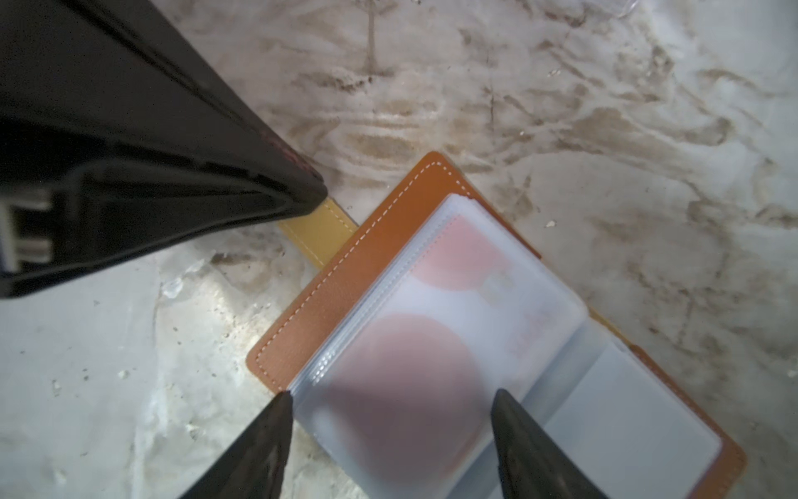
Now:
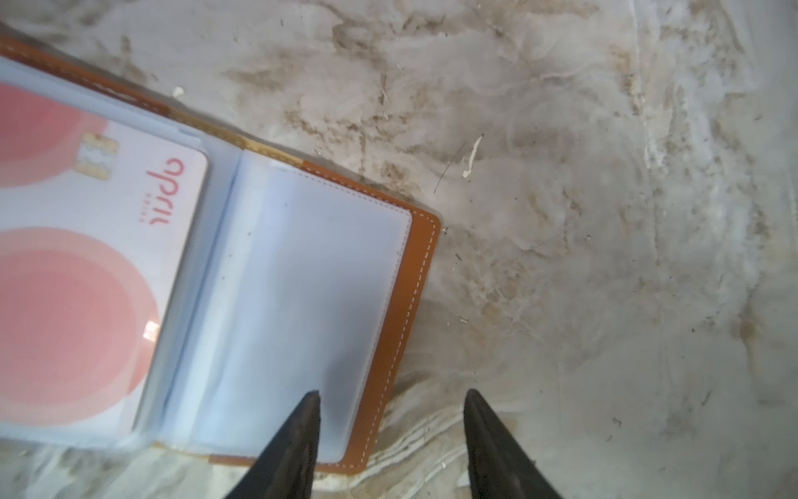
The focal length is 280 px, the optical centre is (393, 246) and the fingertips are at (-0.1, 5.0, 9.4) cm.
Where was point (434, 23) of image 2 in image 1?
[789, 218]
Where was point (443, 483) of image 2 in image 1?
out of view
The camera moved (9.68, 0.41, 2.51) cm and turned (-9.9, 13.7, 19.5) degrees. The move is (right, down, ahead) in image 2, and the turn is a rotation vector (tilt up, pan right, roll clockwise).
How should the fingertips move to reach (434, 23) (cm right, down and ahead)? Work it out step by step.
Same point in image 1: (789, 218)
Lens distortion: small
Corrected for the turn = (789, 218) rotated by (9.9, -13.7, -19.5) degrees = (623, 83)
Shift in x = 623 − 434 = 189 px
Pixels from centre = 623 − 393 = 230 px
Depth = (focal length × move right − pixels from centre × move ahead) / shift = (280 × 9.68 − 230 × 2.51) / 189 = (2710.4 − 577.3) / 189 = 2133.1 / 189 = 11.3 cm
Right of the camera ≈ 1.7 cm
Down from the camera ≈ -8.4 cm
From the fingertips = (right, down, depth) − fingertips = (1.7, -8.4, 11.3) − (-0.1, 5.0, 9.4) = (1.8, -13.4, 1.9) cm
Between the fingers? no
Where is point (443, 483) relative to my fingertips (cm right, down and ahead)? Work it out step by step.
Same point in image 1: out of view, so can't triangulate
Depth ≈ 12.7 cm
Right of the camera ≈ 2.3 cm
Down from the camera ≈ 10.1 cm
From the fingertips = (right, down, depth) − fingertips = (2.3, 10.1, 12.7) − (-0.1, 5.0, 9.4) = (2.4, 5.1, 3.3) cm
Between the fingers? no
